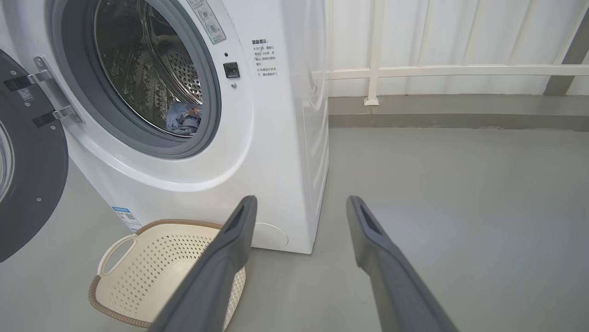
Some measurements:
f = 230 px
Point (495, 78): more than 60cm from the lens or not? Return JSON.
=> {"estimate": true}
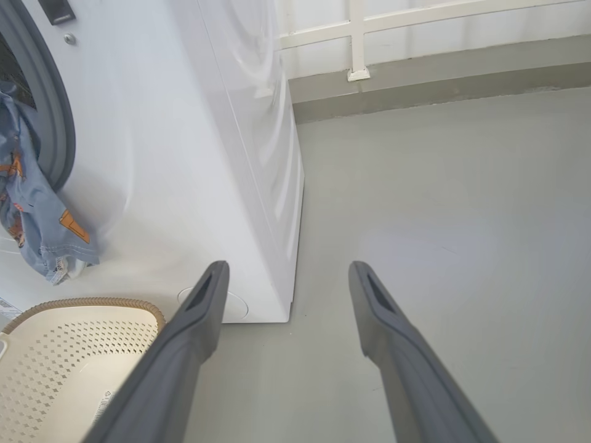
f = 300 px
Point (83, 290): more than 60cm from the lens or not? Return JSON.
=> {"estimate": false}
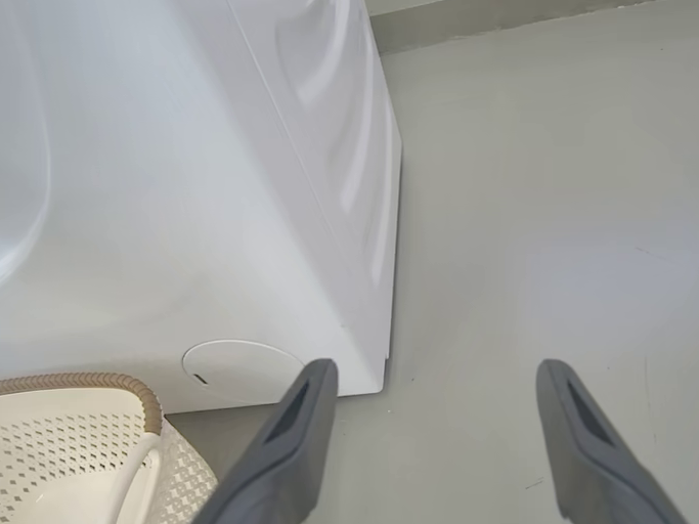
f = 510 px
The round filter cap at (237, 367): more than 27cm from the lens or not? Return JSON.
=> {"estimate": true}
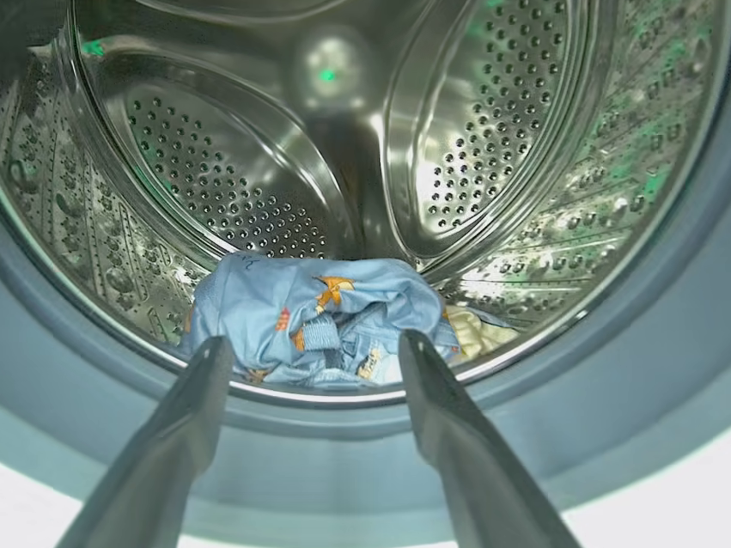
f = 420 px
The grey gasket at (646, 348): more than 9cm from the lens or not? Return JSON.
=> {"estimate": true}
